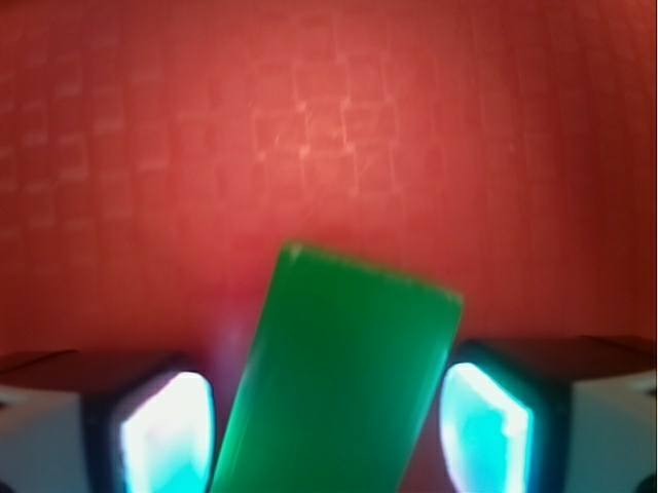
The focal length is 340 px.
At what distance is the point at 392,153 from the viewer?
71mm

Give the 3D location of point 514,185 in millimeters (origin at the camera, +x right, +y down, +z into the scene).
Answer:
(44, -14, 71)

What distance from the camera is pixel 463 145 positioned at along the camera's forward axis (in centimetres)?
7.1

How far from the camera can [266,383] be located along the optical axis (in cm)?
5.9

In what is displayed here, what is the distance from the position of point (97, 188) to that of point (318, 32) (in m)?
0.058

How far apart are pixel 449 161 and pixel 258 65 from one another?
1.77 inches

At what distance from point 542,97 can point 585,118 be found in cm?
1.1

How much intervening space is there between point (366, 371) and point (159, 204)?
54 millimetres

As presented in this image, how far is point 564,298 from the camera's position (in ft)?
0.239

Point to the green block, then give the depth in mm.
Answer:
(340, 379), 59 mm

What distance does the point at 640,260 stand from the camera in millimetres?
72

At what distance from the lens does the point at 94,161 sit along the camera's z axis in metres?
0.071

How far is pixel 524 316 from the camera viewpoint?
73 mm

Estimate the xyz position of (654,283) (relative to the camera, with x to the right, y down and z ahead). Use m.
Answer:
(0.082, 0.008, 0.072)

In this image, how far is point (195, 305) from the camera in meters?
0.073
